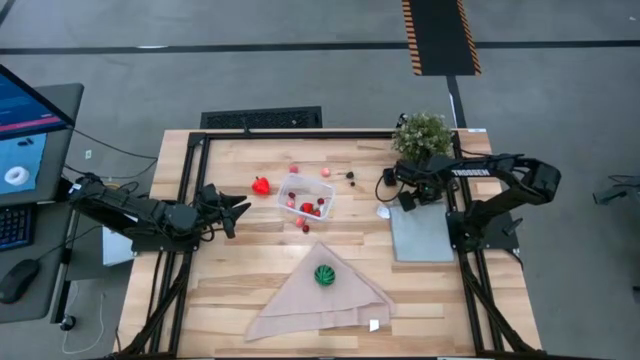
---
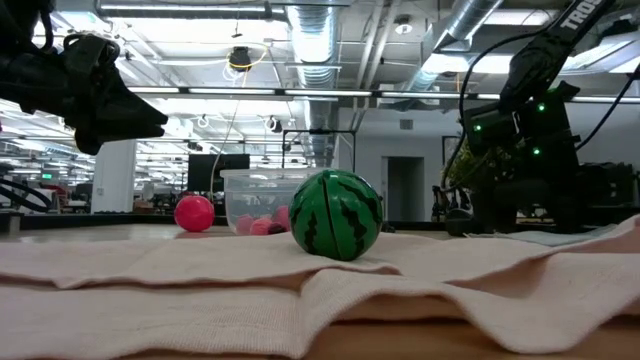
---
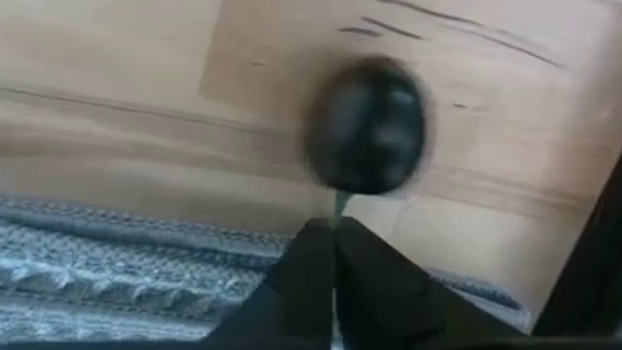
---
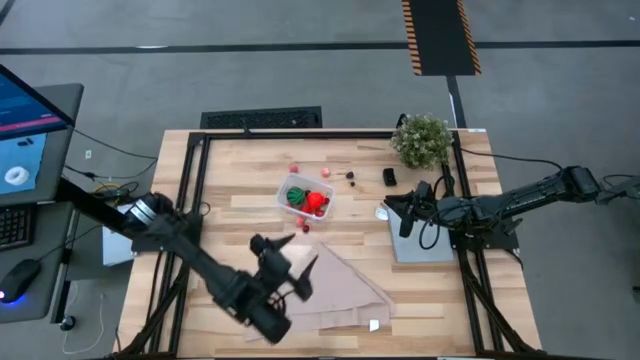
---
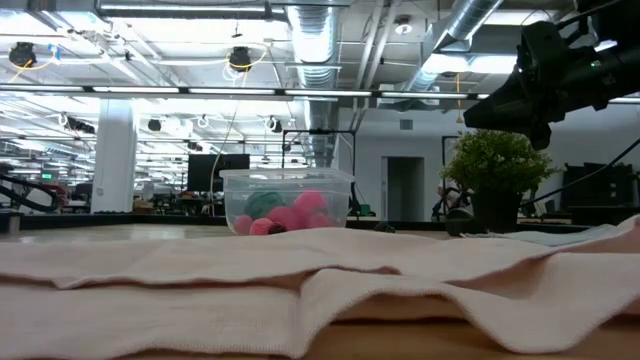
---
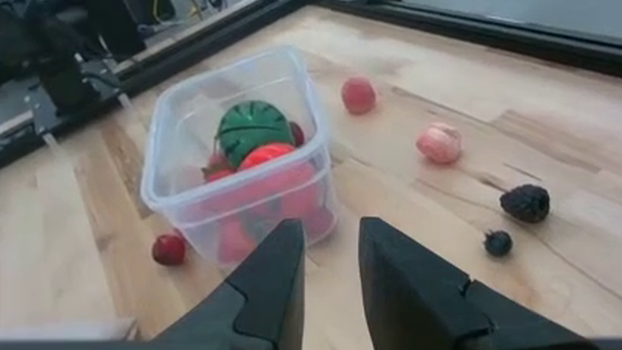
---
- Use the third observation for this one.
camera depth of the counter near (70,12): 3.2 inches
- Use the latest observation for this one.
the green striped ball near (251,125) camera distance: 14.8 inches
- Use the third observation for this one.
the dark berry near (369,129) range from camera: 3.7 inches
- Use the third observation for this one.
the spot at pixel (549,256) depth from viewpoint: 5.3 inches
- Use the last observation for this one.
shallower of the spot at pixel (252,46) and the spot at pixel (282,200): the spot at pixel (282,200)
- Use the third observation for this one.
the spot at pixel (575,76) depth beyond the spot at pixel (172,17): 1.2 inches
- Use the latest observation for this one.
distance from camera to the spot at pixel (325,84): 20.6 inches
